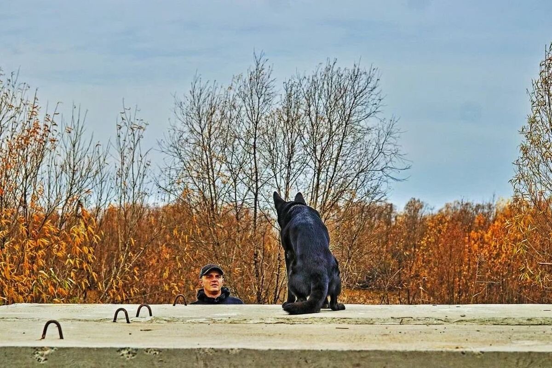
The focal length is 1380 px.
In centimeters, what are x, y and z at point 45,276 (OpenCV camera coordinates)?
(-298, 120, 1789)

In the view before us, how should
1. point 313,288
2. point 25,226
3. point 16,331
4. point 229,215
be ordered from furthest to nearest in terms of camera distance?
point 229,215
point 25,226
point 313,288
point 16,331

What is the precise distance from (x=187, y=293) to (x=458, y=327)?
1718cm

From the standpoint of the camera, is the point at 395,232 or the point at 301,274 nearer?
the point at 301,274

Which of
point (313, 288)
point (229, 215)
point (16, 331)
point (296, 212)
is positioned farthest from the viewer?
point (229, 215)

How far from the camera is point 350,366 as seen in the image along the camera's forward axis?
18.2 ft

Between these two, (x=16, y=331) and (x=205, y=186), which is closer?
(x=16, y=331)

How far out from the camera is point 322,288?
30.1ft

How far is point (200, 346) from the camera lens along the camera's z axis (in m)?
5.74

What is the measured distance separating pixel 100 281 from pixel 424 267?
854 centimetres

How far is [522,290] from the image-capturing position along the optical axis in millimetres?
25422

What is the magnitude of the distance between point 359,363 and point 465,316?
8.98 feet

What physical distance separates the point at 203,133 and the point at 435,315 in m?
17.1

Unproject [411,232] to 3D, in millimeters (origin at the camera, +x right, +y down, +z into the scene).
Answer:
(3319, 1200, 33812)

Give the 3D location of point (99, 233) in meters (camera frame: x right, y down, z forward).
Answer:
(-2.86, 0.80, 22.28)

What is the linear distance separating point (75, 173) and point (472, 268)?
986cm

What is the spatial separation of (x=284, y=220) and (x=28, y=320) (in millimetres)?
3657

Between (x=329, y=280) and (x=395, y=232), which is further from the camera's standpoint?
(x=395, y=232)

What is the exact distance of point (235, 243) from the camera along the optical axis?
2444 cm

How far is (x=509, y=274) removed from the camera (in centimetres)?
2608

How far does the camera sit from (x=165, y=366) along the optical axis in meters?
5.71

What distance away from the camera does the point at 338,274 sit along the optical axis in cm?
980

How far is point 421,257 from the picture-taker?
2945 centimetres
